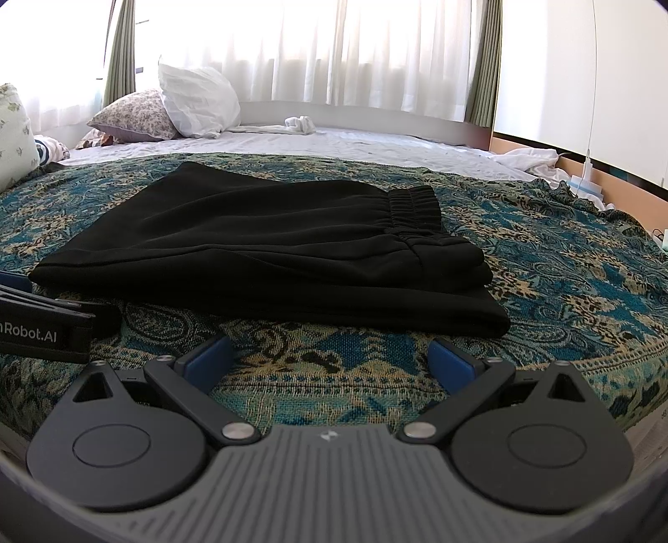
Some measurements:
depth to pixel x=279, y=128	128 cm.
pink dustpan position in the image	Pink dustpan not found.
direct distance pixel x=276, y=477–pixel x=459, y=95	201 cm.
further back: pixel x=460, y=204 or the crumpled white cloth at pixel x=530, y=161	The crumpled white cloth at pixel x=530, y=161.
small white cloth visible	True.
